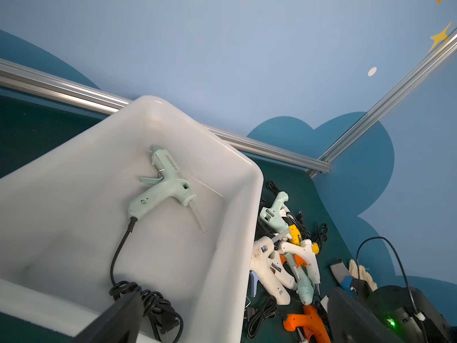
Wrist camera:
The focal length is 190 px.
* **the mint glue gun at x=172, y=185 offset left or right:** 132 millimeters left.
* **the mint glue gun at x=172, y=185 z-depth:** 396 millimeters.
